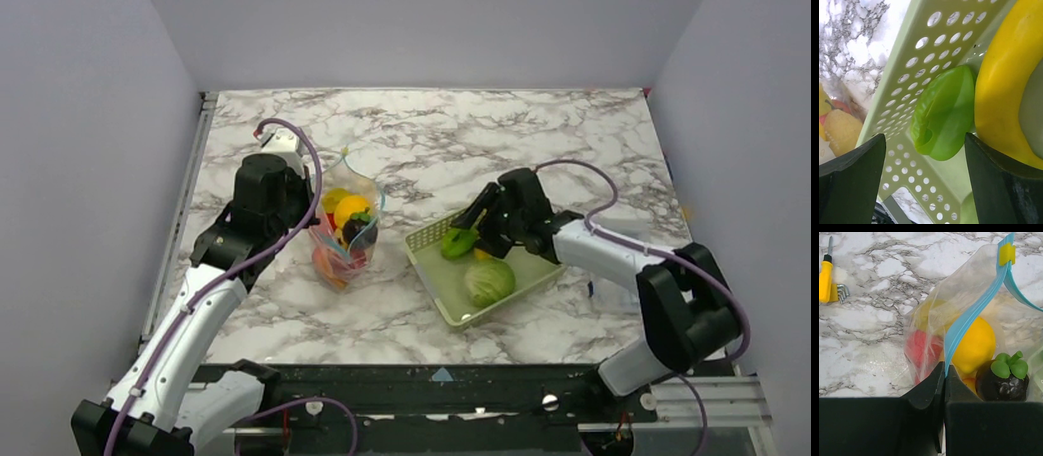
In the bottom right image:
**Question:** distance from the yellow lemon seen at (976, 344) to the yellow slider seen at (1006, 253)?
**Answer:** 11.9 cm

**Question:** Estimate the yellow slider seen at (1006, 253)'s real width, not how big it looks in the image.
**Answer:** 1.1 cm

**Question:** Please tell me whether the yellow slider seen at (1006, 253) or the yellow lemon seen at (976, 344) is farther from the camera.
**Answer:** The yellow lemon

